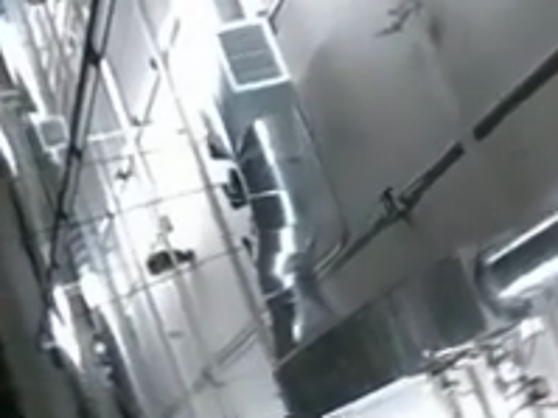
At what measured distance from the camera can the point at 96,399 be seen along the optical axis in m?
4.74

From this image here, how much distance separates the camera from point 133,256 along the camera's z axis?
5130 millimetres

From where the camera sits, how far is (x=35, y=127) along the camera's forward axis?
492.0 cm

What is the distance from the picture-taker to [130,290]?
16.655 ft

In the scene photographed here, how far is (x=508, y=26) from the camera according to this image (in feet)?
9.79

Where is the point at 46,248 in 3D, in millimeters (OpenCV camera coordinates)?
(-1241, 214, 4803)

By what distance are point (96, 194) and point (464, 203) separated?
2424 millimetres

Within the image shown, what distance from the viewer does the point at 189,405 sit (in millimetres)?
5046

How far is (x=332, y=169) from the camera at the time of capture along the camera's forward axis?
13.353ft

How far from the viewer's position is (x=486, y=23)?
121.01 inches

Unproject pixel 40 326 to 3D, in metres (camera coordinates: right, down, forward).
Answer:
(-1.246, 0.617, 4.666)

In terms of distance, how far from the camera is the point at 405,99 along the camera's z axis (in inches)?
138.31

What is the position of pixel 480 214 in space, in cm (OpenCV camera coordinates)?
(71.3, 2.6, 326.0)
